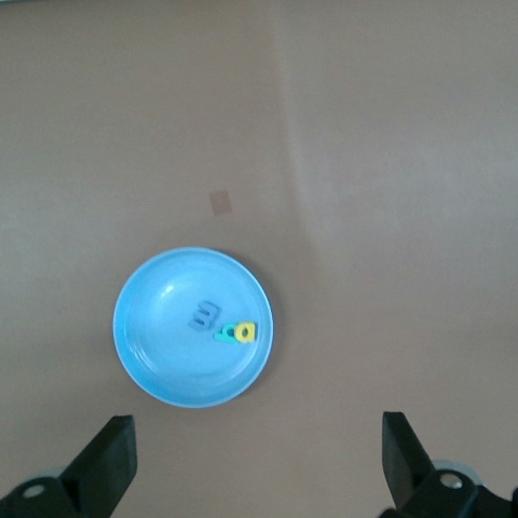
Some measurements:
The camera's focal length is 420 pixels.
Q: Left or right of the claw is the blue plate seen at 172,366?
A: Left
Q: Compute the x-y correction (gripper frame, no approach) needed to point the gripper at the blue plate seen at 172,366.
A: 138 millimetres to the left / 102 millimetres down
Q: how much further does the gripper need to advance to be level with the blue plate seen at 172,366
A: 363 millimetres
